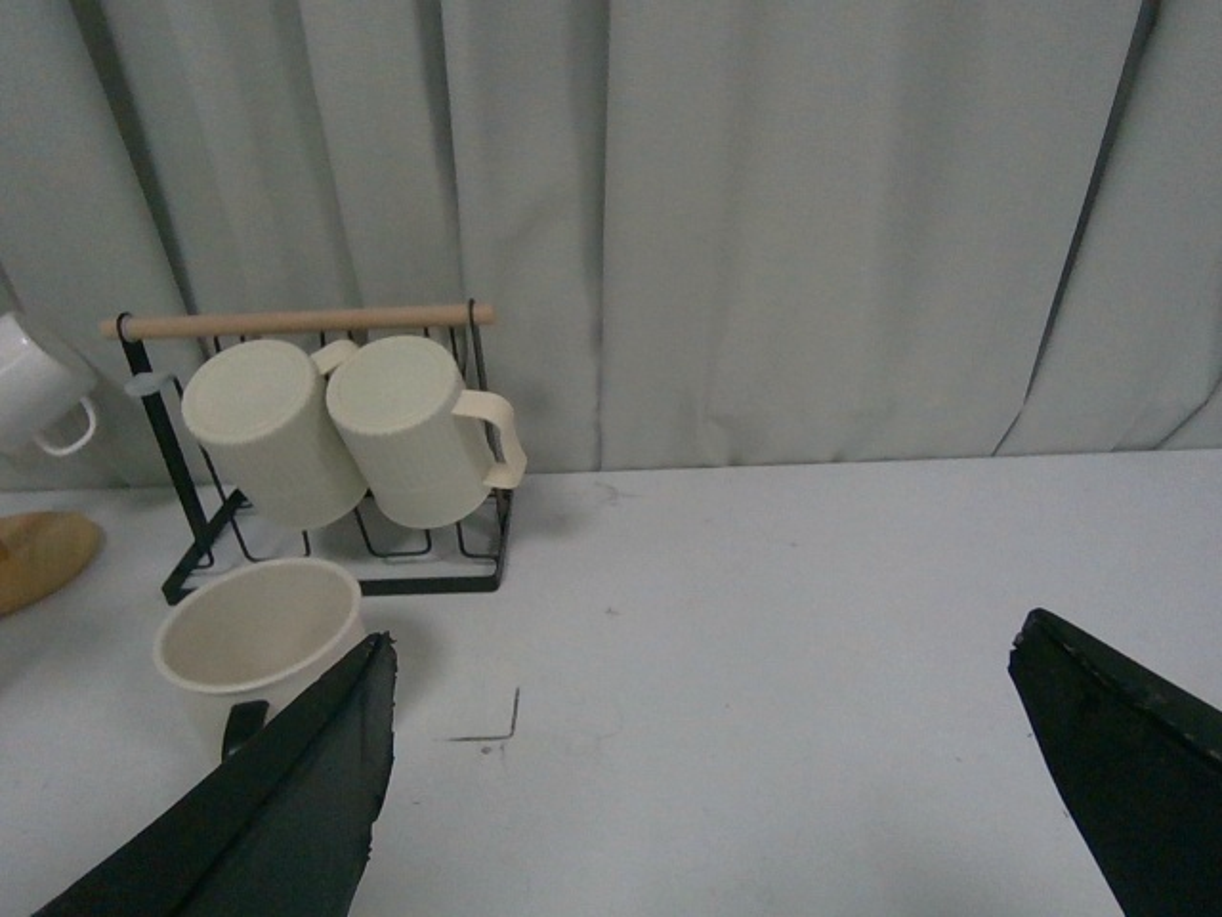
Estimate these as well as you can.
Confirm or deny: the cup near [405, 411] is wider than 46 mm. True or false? true
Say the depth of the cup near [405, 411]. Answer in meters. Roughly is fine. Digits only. 0.41
